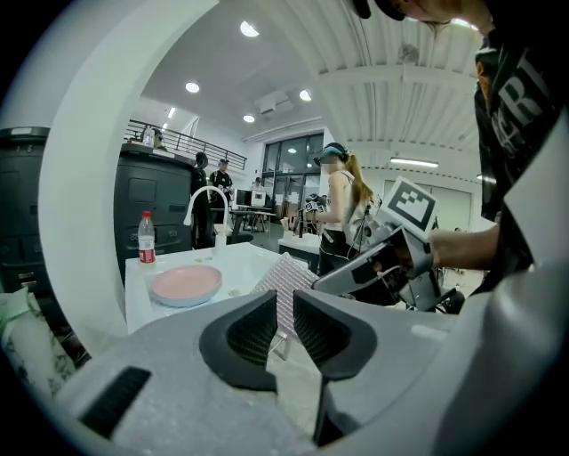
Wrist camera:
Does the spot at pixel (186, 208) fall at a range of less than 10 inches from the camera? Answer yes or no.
no
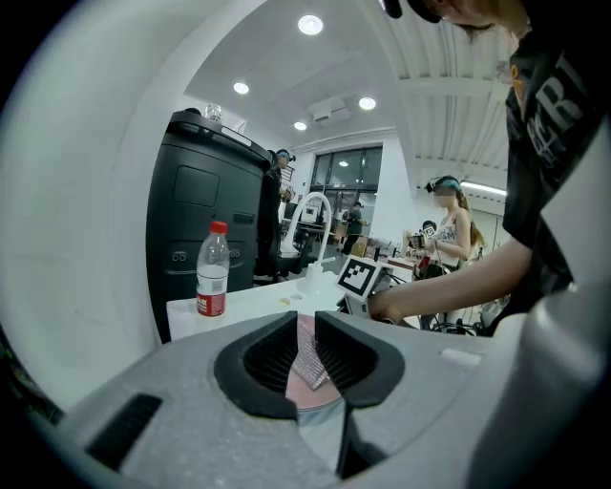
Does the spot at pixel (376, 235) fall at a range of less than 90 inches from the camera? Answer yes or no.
no
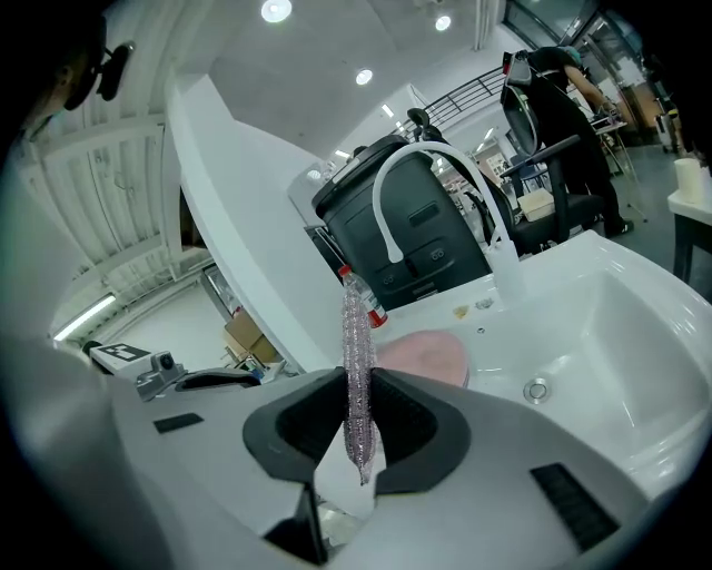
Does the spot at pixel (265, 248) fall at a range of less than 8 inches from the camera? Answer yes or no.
no
